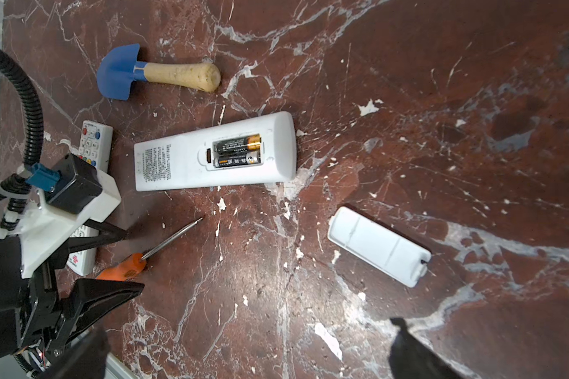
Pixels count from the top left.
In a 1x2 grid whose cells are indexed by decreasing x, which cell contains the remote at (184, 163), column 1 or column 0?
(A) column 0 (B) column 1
(B)
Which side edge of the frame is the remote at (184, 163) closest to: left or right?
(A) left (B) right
(A)
